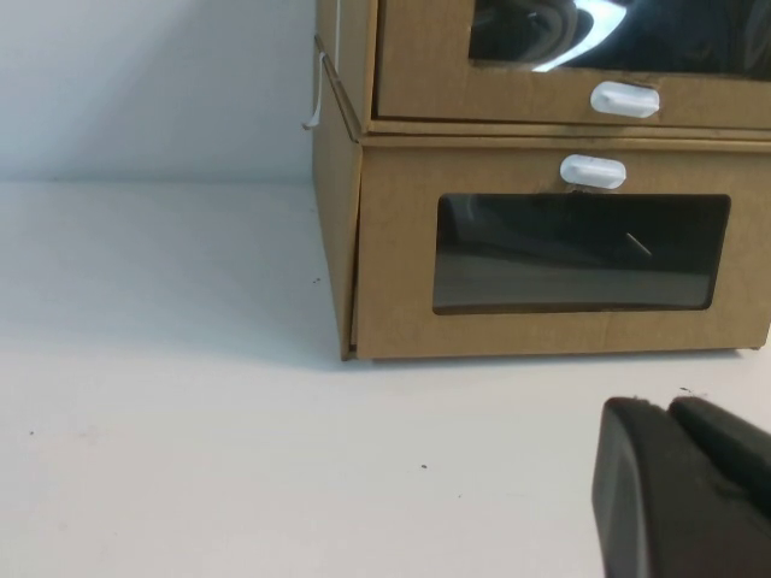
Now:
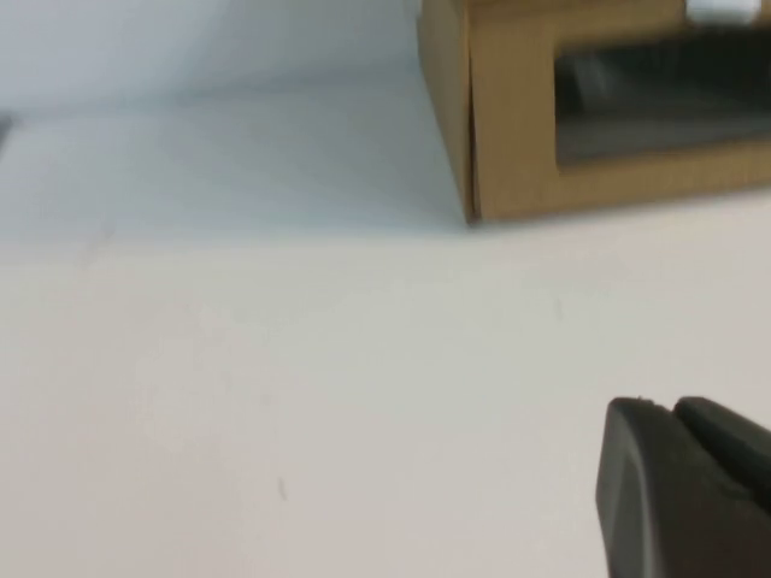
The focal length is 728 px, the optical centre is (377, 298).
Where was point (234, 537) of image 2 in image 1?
out of view
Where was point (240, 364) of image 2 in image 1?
[81, 507]
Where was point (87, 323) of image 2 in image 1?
out of view
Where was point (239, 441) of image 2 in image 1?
out of view
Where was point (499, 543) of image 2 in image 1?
out of view
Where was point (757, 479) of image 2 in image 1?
on the gripper
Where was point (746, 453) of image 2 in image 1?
on the gripper
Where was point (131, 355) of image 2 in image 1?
out of view
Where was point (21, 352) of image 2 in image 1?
out of view
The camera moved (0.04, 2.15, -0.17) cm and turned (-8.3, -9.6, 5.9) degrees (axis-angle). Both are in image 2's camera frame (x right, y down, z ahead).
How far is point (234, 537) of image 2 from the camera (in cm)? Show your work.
Same point in image 1: out of view, so can't triangulate
Depth by eye ≈ 27.7 cm
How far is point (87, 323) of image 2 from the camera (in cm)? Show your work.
Same point in image 1: out of view, so can't triangulate
Depth by eye ≈ 40.5 cm
